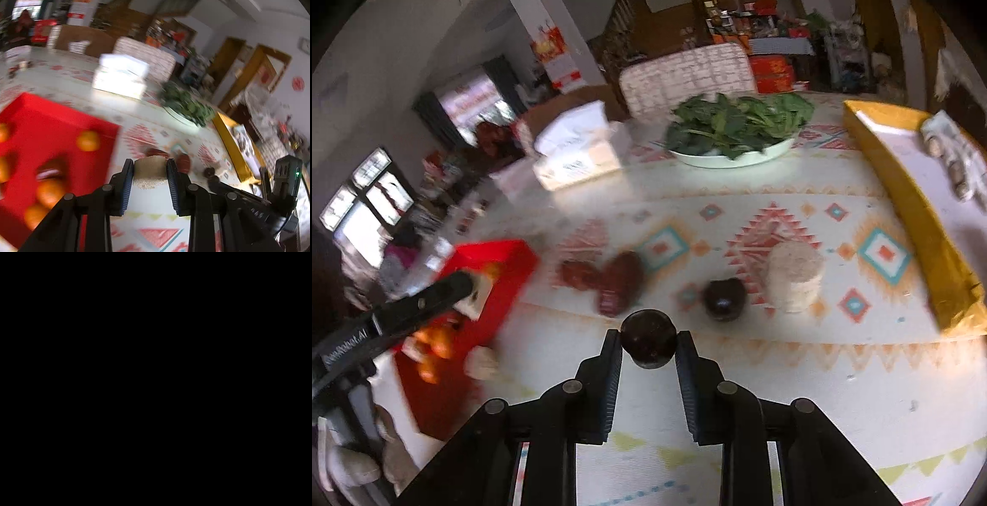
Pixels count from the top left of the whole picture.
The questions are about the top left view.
The distance of the red tray located at (44, 138) from the blurred dark red fruit located at (48, 172) is about 3.1 in.
The estimated depth of the red tray located at (44, 138) from the camera is 6.1 in.
Seen from the camera, the blurred dark red fruit located at (48, 172) lies at a depth of 4.3 in.
The point at (162, 91) is at a depth of 16.8 in.
The direct distance between the point at (94, 98) and the point at (162, 91) works out to 8.9 in.
